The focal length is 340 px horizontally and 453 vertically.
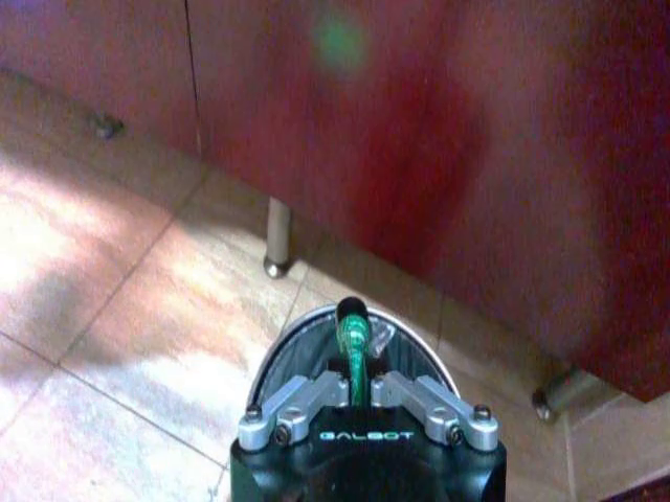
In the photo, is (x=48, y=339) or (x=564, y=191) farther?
(x=48, y=339)

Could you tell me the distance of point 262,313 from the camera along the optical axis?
753 millimetres

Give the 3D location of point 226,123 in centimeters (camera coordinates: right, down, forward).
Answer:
(-17.0, -15.6, 52.6)

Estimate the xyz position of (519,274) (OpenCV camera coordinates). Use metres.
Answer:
(0.264, 0.018, 0.486)

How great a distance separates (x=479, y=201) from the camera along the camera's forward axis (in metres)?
0.447

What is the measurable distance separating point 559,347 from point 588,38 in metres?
0.358

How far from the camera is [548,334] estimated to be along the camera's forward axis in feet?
1.725

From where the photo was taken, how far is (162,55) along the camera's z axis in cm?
49.4

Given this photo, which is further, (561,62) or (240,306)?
(240,306)

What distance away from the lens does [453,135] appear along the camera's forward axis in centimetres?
41.4

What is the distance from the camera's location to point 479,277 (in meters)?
0.512

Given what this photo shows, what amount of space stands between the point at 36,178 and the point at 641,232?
1.144 metres

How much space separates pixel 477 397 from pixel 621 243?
0.381 metres

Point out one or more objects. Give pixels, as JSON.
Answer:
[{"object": "bin", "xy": [282, 350]}, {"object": "green stick", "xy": [351, 350]}]

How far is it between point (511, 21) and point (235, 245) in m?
0.657

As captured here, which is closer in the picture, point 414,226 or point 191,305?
point 414,226

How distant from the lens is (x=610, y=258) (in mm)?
425

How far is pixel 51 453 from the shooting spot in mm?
565
